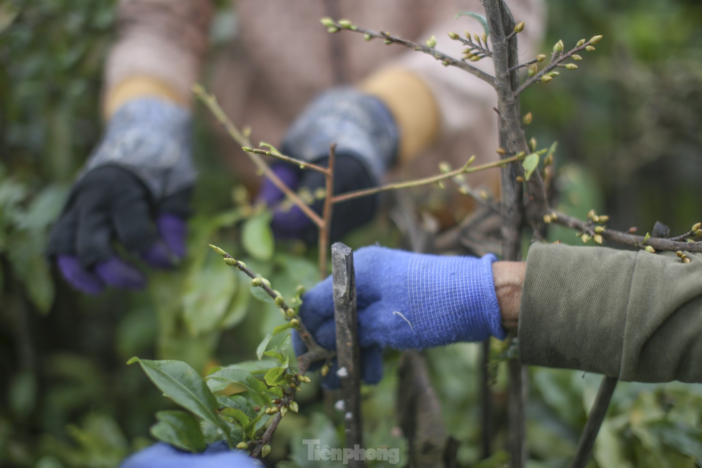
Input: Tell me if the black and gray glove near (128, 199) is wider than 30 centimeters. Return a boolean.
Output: False
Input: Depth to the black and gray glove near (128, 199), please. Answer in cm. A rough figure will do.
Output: 60 centimeters
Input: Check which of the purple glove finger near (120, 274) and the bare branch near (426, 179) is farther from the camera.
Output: The purple glove finger
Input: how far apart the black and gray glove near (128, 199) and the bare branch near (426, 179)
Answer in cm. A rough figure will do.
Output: 32 centimeters
